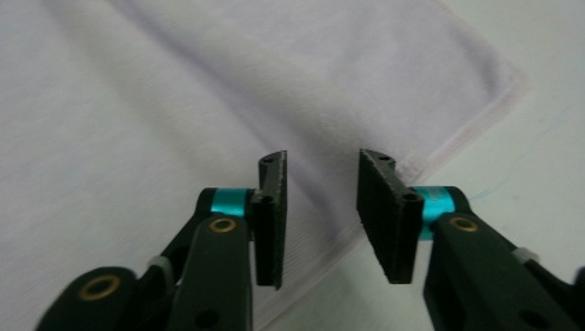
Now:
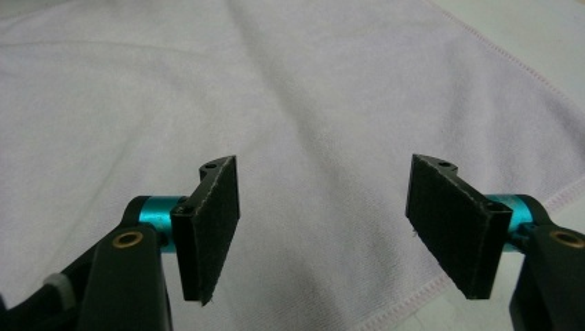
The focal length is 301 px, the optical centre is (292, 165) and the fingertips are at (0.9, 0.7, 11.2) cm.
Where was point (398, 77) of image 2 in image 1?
[285, 18]
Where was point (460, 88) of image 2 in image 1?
[355, 25]
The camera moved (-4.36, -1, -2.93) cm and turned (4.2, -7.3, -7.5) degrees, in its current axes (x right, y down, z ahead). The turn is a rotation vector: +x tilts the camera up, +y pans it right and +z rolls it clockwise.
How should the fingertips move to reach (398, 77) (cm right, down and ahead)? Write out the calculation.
Match in image 1: (285, 18)
Lens distortion: small
With the camera's turn undone = (285, 18) rotated by (-4.2, 7.3, 7.5) degrees = (340, 46)
Parallax in x = 340 - 398 = -58 px
Pixels from centre = 340 - 292 = 48 px
Depth = (focal length * move right - pixels from centre * move ahead) / parallax = (301 * (-4.36) - 48 * (-2.93)) / (-58) = (-1312.36 - (-140.64)) / (-58) = -1171.72 / (-58) = 20.2 cm
Right of the camera = (x - centre x) * depth / focal length = (398 - 292) * 20.2 / 301 = 7.1 cm
Down from the camera = (y - centre y) * depth / focal length = (77 - 165) * 20.2 / 301 = -5.9 cm
From the fingertips = (right, down, depth) - fingertips = (7.1, -5.9, 20.2) - (0.9, 0.7, 11.2) = (6.2, -6.6, 9.0) cm
If I closed now, would that point be between the fingertips? no
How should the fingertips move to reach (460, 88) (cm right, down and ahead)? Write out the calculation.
Match in image 1: (355, 25)
Lens distortion: small
With the camera's turn undone = (355, 25) rotated by (-4.2, 7.3, 7.5) degrees = (410, 58)
Parallax in x = 410 - 460 = -50 px
Pixels from centre = 410 - 292 = 118 px
Depth = (focal length * move right - pixels from centre * move ahead) / parallax = (301 * (-4.36) - 118 * (-2.93)) / (-50) = (-1312.36 - (-345.74)) / (-50) = -966.62 / (-50) = 19.3 cm
Right of the camera = (x - centre x) * depth / focal length = (460 - 292) * 19.3 / 301 = 10.8 cm
Down from the camera = (y - centre y) * depth / focal length = (88 - 165) * 19.3 / 301 = -4.9 cm
From the fingertips = (right, down, depth) - fingertips = (10.8, -4.9, 19.3) - (0.9, 0.7, 11.2) = (9.9, -5.6, 8.1) cm
If I closed now, would that point be between the fingertips? no
